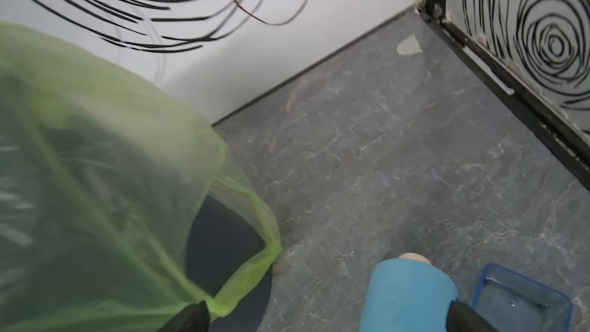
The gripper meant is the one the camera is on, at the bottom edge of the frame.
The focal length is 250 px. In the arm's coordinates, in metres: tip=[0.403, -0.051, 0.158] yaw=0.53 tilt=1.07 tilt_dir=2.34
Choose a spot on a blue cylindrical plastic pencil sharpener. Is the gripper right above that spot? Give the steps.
Blue cylindrical plastic pencil sharpener: at (406, 313)
Going straight down, the gripper lands at: (370, 322)
Offset right in the picture ≈ 0.020 m
Offset up in the picture ≈ 0.004 m
Picture right, in the arm's axes = (cos(yaw), sin(yaw)) = (cos(0.53), sin(0.53)) = (0.863, 0.506)
Picture up, in the arm's axes = (-sin(yaw), cos(yaw)) = (-0.506, 0.863)
Move = offset right × picture right + offset up × picture up = 0.020 × (0.863, 0.506) + 0.004 × (-0.506, 0.863) = (0.015, 0.014) m
New position = tip + move = (0.403, -0.051) + (0.015, 0.014) = (0.418, -0.037) m
Length of the move = √(0.015² + 0.014²) = 0.021 m
Lined up (within 0.02 m)? 0.021 ≥ 0.02, so no
